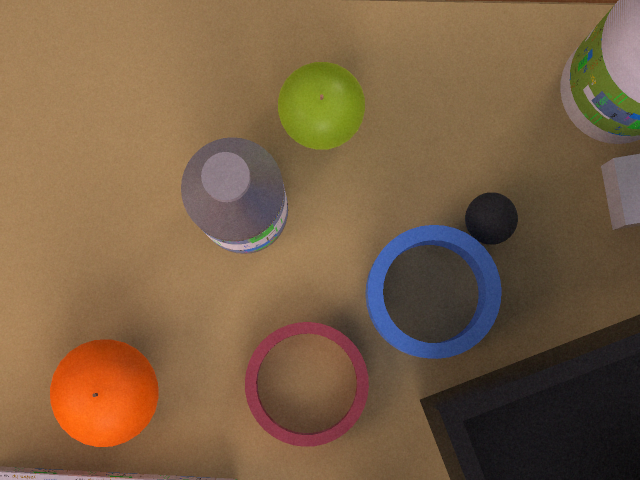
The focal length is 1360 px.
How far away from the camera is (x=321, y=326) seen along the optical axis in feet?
3.359

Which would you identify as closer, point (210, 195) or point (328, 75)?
point (210, 195)

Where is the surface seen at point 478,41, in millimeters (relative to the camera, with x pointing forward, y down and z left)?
(1065, -155, -124)

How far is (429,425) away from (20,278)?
334 millimetres

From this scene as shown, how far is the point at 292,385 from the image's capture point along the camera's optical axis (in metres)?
1.044

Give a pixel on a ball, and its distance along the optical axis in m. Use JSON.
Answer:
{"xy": [491, 218], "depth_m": 1.014}

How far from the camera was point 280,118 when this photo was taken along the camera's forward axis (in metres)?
1.024

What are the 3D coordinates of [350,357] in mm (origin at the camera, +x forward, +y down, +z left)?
(1022, 88, -23)

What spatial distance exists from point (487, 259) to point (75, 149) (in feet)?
1.081

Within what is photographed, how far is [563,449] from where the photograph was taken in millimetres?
1038

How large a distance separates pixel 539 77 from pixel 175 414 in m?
0.385

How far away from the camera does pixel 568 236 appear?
105.3cm

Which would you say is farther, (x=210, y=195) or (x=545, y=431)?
(x=545, y=431)

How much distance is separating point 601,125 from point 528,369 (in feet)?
0.665

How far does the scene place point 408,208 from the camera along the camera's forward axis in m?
1.055

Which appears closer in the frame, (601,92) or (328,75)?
(601,92)

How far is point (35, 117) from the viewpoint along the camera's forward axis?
3.478 ft

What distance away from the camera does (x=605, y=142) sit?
1.059 m
